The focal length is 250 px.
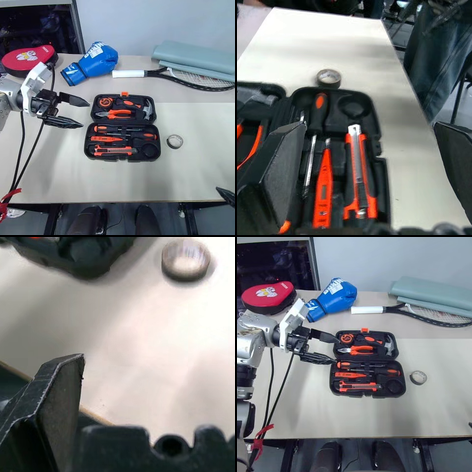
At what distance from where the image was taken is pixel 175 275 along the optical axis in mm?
245

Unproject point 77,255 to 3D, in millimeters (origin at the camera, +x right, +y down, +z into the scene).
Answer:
(-41, -101, 259)

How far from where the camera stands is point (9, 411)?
6.2 cm

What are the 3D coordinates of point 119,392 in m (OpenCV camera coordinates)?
(0.002, 0.032, 0.211)

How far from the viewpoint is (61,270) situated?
274 millimetres

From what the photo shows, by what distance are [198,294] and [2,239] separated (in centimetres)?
22.8

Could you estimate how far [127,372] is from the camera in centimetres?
21.7

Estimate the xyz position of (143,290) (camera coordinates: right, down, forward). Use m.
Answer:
(0.027, -0.065, 0.250)

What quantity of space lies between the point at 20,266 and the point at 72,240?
0.065 metres

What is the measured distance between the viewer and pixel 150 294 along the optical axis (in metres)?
0.247

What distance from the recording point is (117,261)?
270 mm

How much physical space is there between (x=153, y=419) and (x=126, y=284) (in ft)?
0.453

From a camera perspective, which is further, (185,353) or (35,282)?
(35,282)

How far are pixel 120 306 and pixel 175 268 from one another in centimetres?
6.7

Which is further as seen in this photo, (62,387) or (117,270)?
(117,270)

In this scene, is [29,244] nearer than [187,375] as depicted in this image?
No

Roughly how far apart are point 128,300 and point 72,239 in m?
0.092

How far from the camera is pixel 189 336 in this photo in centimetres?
22.2

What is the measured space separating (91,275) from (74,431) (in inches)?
7.89

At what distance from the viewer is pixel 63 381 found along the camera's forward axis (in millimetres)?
78

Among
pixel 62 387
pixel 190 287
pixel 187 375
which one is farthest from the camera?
pixel 190 287

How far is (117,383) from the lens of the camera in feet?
0.704

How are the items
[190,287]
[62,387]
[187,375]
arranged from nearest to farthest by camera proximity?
[62,387], [187,375], [190,287]
